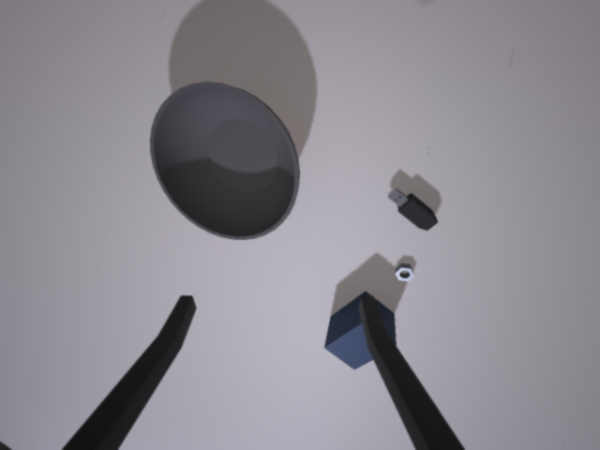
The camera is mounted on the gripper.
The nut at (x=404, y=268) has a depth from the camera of 22.8 cm.
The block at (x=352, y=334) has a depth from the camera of 23.5 cm.
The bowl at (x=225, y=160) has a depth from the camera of 22.4 cm.
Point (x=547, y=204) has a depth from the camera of 18.6 cm.
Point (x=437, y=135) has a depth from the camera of 18.2 cm.
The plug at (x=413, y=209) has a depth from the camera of 19.7 cm.
